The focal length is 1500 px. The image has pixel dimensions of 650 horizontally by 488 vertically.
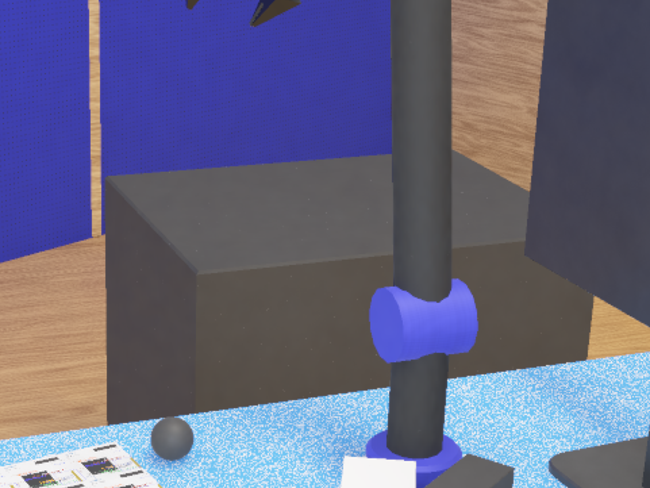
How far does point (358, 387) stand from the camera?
87.00 inches

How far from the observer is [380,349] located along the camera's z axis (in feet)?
4.248

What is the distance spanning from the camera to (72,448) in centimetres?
137.4

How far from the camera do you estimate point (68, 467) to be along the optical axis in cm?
133.8

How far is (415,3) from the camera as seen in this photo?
3.999 feet

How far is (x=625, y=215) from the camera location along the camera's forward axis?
136.1 cm

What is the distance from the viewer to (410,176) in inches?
49.12

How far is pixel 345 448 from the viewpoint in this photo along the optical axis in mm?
1400
